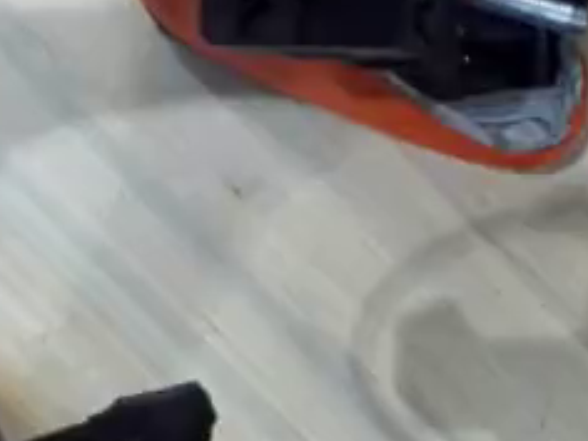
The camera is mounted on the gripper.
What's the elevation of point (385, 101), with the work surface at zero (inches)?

3.0

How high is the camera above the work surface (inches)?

18.5

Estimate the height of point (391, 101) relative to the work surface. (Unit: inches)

3.0

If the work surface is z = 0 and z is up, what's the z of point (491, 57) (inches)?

1.0

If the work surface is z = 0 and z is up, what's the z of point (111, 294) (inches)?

0.0

